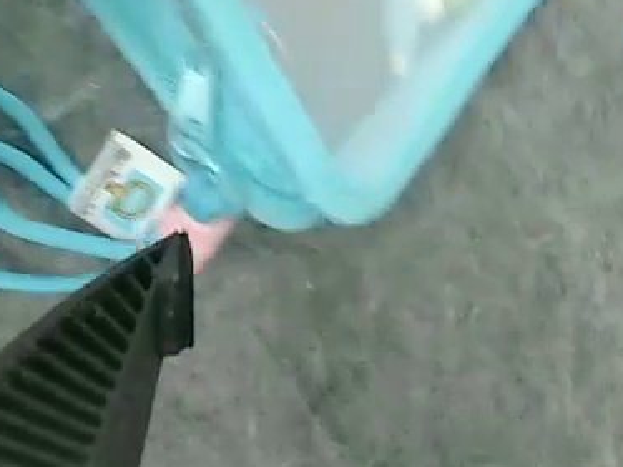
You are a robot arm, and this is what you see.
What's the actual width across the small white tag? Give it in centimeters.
roughly 2.8 cm
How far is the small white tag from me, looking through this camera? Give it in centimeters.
roughly 23.9 cm
